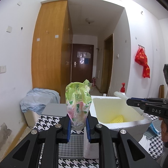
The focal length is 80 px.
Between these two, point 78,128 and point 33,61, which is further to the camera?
point 33,61

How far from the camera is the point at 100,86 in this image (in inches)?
123.76

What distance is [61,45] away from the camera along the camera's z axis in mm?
1229

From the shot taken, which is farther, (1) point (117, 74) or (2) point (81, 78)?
(2) point (81, 78)

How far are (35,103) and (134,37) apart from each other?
2.13 metres

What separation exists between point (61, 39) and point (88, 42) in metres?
2.80

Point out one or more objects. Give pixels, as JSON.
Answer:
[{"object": "ribbed yellow foam net", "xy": [117, 119]}]

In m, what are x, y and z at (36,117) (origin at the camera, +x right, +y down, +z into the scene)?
(-0.688, 0.487, 0.938)

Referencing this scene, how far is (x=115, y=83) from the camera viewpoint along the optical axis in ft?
6.28

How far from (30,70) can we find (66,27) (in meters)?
1.19

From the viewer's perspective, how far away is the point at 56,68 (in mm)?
1323

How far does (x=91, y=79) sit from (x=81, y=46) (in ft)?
5.71

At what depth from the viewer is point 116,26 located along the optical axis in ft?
5.32

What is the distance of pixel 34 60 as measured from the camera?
1.23 metres

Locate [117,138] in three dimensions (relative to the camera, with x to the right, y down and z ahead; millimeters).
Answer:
(36, 54, 62)

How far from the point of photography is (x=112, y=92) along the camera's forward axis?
2.04 m

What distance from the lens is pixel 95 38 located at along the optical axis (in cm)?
358.4

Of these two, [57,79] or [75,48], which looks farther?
[75,48]
